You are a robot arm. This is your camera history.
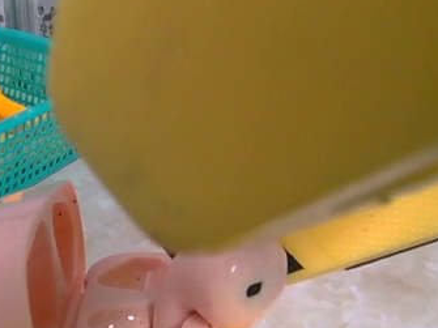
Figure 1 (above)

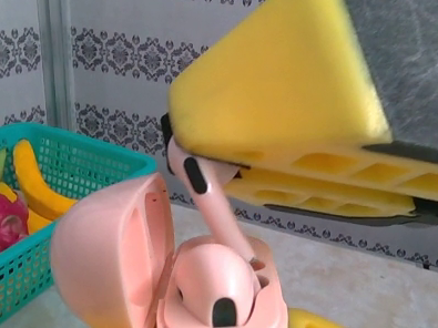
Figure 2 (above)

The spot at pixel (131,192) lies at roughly 0.074 m from the camera.
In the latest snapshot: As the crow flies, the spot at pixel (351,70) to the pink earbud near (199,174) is 0.034 m.
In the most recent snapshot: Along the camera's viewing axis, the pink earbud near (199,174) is 0.084 m out.
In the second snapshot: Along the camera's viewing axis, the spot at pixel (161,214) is 0.093 m out.
